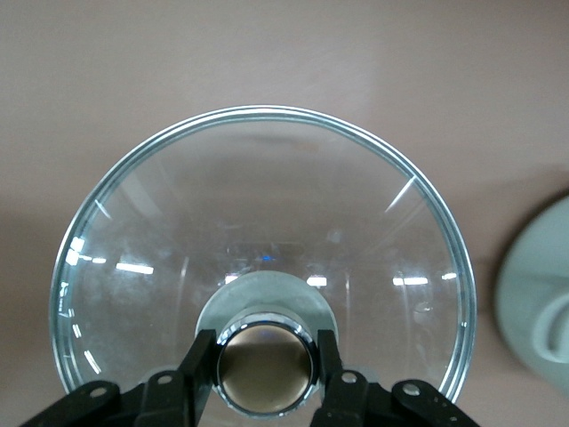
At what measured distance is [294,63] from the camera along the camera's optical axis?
0.33 meters

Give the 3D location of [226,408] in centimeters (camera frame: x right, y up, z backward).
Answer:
(-6.1, -19.1, -34.1)

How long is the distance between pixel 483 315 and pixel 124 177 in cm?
43.0

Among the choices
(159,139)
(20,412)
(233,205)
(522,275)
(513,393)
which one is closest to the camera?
(159,139)

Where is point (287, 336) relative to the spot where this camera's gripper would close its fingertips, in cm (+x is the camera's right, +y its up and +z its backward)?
(1.0, 1.6, 3.1)

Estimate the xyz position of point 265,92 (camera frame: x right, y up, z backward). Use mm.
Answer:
(-22, 123, -340)

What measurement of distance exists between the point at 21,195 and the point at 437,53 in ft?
1.46

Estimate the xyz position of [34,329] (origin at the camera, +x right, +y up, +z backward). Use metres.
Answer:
(-0.290, -0.129, -0.392)

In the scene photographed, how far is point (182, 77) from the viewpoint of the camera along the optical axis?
0.33m

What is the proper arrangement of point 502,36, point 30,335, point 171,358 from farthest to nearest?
1. point 30,335
2. point 502,36
3. point 171,358

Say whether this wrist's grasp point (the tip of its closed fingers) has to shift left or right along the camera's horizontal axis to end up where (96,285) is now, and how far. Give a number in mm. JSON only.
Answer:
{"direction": "left", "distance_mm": 105}

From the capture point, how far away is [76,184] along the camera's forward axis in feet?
1.16

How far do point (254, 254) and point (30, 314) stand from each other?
0.29 m

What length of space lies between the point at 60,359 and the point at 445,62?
399 mm

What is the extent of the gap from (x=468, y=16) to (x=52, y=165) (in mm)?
439

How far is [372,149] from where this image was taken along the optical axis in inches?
7.47

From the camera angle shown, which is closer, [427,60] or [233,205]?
[233,205]

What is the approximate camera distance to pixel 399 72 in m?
0.34

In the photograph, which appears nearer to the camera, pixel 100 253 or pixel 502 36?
pixel 100 253

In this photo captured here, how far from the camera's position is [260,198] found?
1.047ft

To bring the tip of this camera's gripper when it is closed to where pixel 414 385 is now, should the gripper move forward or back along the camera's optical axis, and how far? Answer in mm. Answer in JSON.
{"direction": "back", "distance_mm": 58}

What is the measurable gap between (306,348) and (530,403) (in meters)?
0.50

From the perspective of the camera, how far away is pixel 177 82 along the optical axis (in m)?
0.33

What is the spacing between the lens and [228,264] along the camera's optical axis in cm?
29.5

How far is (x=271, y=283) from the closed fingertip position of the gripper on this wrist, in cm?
3.4

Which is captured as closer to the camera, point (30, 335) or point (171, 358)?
point (171, 358)

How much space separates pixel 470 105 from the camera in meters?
0.35
